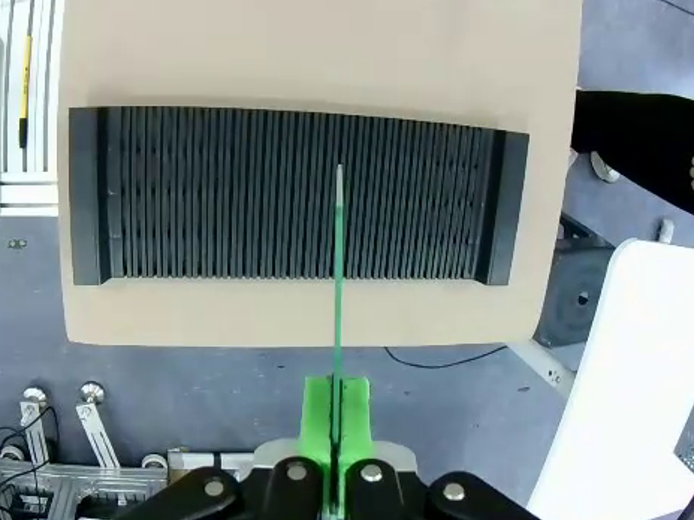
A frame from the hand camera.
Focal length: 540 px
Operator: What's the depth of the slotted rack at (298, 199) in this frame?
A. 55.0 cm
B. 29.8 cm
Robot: A.
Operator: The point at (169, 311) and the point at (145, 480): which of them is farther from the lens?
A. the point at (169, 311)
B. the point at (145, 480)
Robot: B.
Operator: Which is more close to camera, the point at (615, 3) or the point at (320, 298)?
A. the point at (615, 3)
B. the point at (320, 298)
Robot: B.
